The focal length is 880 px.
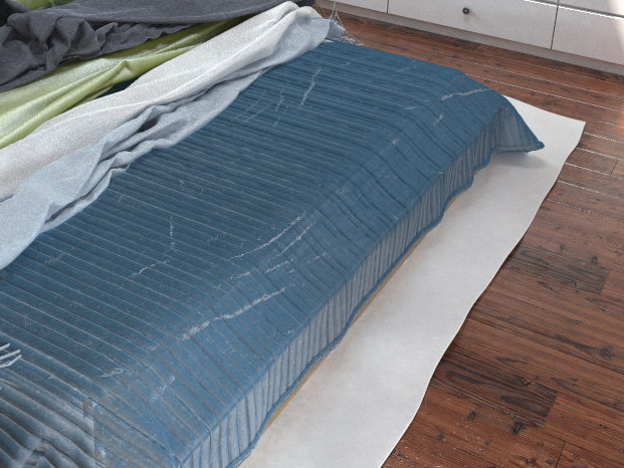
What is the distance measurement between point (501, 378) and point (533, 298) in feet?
1.05

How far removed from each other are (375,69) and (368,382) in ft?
3.68

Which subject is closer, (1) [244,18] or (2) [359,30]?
(1) [244,18]

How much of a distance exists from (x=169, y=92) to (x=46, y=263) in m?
0.68

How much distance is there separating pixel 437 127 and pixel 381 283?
0.57 meters

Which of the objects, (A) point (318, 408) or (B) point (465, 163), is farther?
(B) point (465, 163)

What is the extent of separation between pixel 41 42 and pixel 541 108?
72.4 inches

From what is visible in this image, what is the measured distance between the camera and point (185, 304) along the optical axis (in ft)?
5.74

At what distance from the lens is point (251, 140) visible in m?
2.32

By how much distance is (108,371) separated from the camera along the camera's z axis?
62.7 inches

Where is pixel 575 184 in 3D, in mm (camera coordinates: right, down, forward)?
(841, -156, 2811)

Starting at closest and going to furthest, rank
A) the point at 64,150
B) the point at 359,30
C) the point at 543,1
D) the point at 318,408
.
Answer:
the point at 318,408
the point at 64,150
the point at 543,1
the point at 359,30

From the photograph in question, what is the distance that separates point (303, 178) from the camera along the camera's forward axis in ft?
7.11

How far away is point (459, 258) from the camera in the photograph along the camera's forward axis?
7.92 ft

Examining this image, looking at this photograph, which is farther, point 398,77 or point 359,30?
point 359,30

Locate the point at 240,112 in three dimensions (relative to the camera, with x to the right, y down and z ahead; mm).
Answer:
(-201, -336, 2453)

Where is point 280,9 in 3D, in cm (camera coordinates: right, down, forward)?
(-11, -75, 290)

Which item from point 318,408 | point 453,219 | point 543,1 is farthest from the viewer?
point 543,1

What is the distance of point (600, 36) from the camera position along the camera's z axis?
3530 millimetres

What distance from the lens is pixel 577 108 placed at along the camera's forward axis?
3.30 metres

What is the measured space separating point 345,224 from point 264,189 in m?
0.21

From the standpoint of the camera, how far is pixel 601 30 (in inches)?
138

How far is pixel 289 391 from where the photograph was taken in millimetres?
1883
